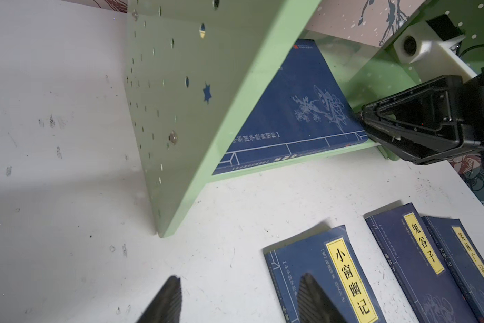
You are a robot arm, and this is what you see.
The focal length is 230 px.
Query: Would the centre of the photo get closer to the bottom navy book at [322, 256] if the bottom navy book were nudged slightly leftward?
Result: yes
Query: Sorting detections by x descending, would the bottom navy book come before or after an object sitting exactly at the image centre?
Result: before
